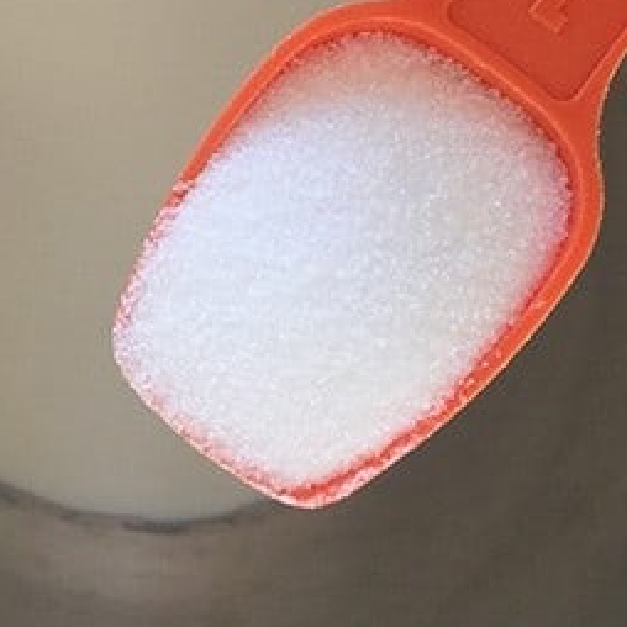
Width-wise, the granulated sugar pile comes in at 3.3 centimeters.
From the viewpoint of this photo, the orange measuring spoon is 26.0 centimeters away.
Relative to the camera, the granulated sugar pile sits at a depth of 26.3 centimeters.
